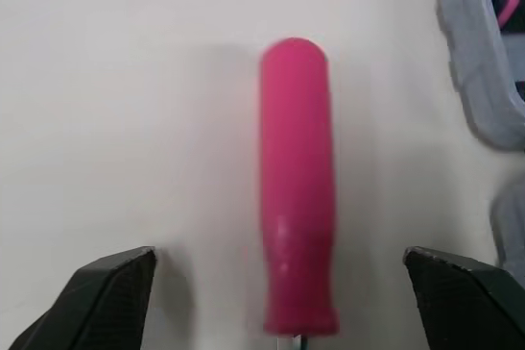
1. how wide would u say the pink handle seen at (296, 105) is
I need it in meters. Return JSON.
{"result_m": 0.019}
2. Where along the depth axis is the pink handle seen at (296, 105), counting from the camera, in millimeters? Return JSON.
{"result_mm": 105}
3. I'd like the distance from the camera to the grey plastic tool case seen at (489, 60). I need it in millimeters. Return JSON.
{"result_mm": 117}
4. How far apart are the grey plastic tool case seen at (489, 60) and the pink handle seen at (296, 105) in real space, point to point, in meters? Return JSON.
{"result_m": 0.065}
